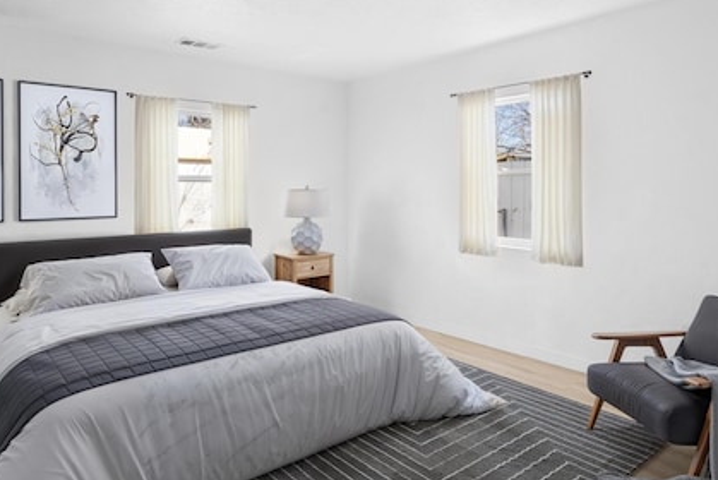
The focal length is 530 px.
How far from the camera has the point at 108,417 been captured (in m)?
2.14

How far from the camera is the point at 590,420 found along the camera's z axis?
3.16m

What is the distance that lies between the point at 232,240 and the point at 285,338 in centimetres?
219

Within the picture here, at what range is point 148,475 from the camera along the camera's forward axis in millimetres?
2226

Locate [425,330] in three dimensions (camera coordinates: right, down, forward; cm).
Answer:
(62, 84, 520)

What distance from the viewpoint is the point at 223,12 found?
3.44 meters

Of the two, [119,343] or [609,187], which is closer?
[119,343]

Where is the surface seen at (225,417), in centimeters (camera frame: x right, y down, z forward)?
(-60, 78, 243)

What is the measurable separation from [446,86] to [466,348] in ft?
7.66

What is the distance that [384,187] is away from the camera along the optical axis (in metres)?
5.50

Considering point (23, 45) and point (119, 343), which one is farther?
point (23, 45)

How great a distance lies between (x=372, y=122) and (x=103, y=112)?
8.69ft

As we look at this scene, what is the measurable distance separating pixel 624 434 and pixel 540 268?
1.47 meters

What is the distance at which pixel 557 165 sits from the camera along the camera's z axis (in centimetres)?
404

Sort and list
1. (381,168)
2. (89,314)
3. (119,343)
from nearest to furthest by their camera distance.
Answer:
(119,343), (89,314), (381,168)

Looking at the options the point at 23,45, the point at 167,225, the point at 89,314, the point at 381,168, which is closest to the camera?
the point at 89,314

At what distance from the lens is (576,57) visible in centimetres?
390

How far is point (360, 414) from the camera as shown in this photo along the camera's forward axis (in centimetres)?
294

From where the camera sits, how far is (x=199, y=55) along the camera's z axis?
14.9 ft

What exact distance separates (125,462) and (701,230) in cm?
346

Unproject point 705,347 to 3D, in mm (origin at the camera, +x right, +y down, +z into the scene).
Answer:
(1855, 562, 3027)

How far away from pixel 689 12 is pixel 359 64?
266 centimetres
